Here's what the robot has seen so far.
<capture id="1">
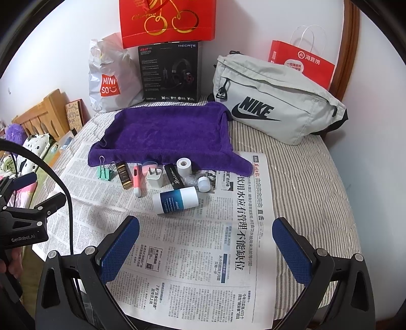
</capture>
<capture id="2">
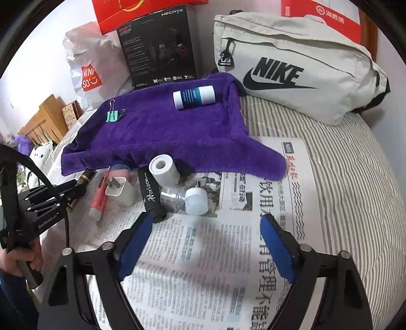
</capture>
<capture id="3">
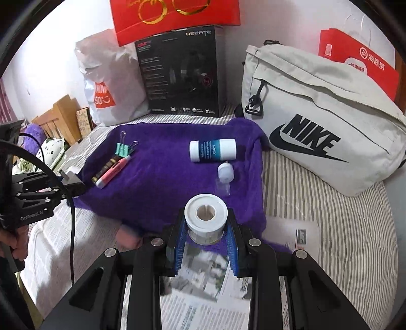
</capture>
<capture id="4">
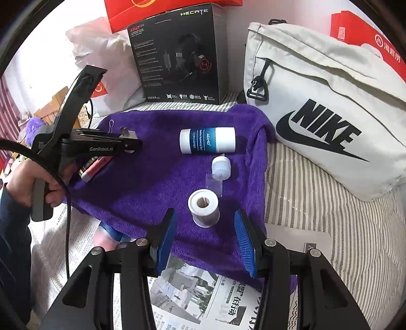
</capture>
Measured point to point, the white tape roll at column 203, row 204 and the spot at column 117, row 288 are 14.2 cm apart.
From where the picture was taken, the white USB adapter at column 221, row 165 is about 18.2 cm away.
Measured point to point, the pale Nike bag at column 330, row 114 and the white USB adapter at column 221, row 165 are 15.4 cm apart.
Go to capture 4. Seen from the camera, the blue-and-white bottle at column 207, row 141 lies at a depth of 20.2 cm.
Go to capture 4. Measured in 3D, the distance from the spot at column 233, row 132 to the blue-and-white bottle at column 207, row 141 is 3.7 cm.
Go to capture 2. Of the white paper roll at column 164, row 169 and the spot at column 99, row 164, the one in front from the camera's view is the white paper roll at column 164, row 169.
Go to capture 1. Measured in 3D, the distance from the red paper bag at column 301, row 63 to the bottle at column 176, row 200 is 54.6 cm.
